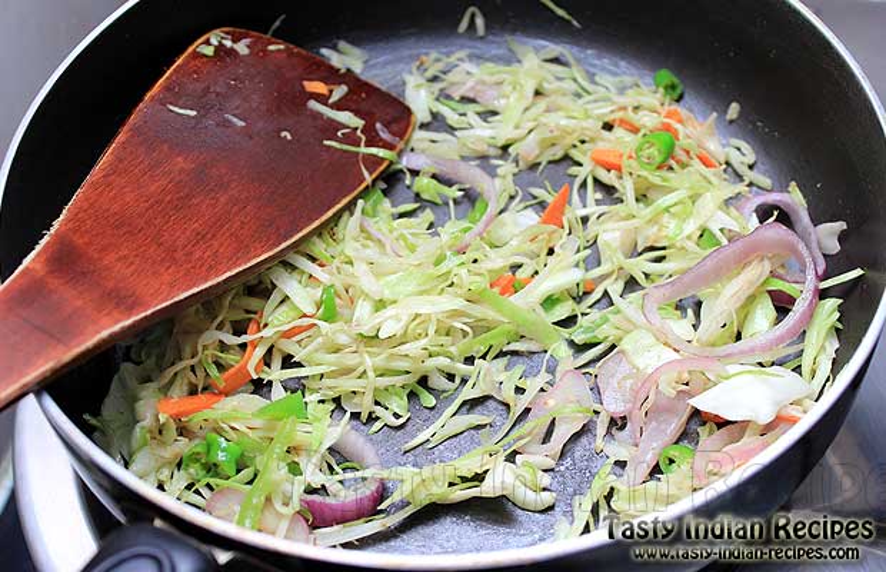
Compute the depth of the sliced onion at (722, 269) in camera coordinates. Use a full sentence.
Answer: The camera is separated from the sliced onion at (722, 269) by 389 mm.
